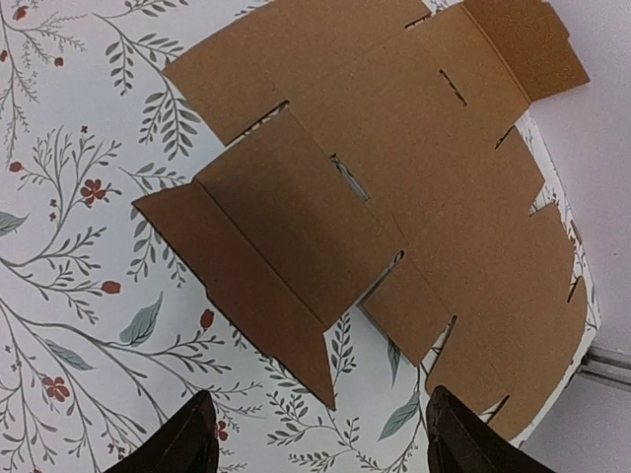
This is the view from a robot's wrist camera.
In the image from the wrist camera, what shift lines the gripper up on the paper box seen at 386,153? Answer in millimeters. Answer: The offset is 39 mm to the right and 52 mm up.
Please estimate how far the paper box seen at 386,153 lies ahead of the gripper tips along its pointing axis. Answer in millimeters. Answer: It's 124 mm.
